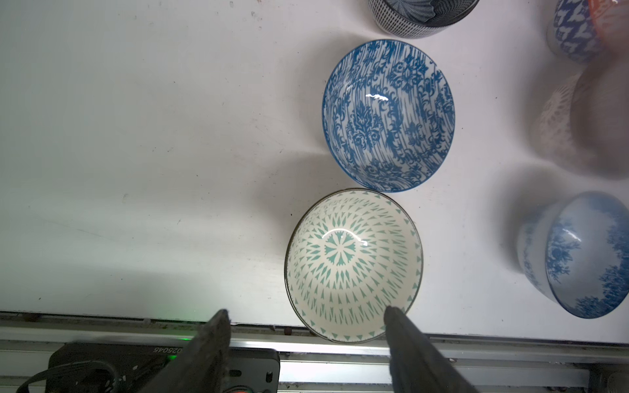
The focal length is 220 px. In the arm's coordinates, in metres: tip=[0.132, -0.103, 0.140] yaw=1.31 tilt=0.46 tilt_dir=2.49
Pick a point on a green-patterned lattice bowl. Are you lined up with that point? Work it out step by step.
Green-patterned lattice bowl: at (354, 265)
Where the gripper would land: (293, 258)
Offset right in the picture: about 0.068 m
Offset up in the picture: about -0.025 m
Picture right, in the arm's axes = (cos(yaw), sin(yaw)) = (cos(1.31), sin(1.31)) = (0.258, 0.966)
Picture up, in the arm's axes = (-sin(yaw), cos(yaw)) = (-0.966, 0.258)
Move = offset right * picture right + offset up * picture up = 0.068 * (0.258, 0.966) + (-0.025) * (-0.966, 0.258) = (0.042, 0.059) m
Target = tip + move = (0.132, -0.103) + (0.042, 0.059) = (0.174, -0.044) m
Length of the move = sqrt(0.042^2 + 0.059^2) = 0.072 m
Lined up (within 0.02 m)? 0.072 >= 0.02, so no
